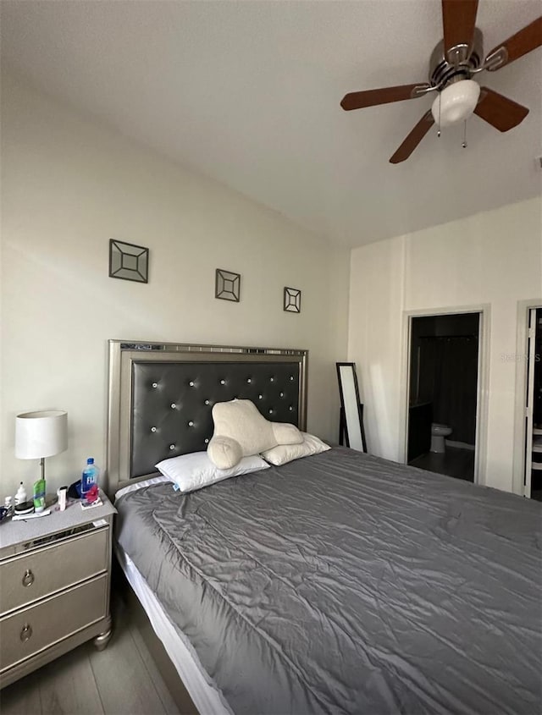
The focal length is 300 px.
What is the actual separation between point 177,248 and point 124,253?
0.38 meters

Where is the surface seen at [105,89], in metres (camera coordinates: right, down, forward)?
(-0.88, -1.42, 1.56)

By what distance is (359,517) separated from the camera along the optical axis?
4.74 feet

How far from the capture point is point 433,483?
1855 millimetres

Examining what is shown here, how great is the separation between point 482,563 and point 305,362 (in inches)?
78.2

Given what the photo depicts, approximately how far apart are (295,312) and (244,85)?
5.93 feet

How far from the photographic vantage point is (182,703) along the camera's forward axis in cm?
112

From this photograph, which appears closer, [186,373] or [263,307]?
[186,373]

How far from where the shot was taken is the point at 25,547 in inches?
47.4

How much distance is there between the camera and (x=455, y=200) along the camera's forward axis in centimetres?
250

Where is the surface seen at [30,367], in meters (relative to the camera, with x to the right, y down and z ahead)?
(-1.28, 0.05, 1.57)

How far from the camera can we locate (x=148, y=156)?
2.00m

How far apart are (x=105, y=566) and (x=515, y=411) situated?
3.10m

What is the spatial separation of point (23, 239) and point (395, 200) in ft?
8.71

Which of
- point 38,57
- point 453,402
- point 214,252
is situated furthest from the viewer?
point 453,402

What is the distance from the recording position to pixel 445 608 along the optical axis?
36.2 inches

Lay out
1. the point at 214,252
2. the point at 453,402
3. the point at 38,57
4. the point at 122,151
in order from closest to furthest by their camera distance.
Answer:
the point at 38,57, the point at 122,151, the point at 214,252, the point at 453,402

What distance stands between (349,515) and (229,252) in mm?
2060

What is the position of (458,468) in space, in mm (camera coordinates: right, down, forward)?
(2519, 1490, 3965)

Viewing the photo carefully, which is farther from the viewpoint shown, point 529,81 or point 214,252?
point 214,252

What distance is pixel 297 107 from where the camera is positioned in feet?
5.26

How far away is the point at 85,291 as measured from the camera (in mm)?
1744

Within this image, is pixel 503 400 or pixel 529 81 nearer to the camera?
pixel 529 81
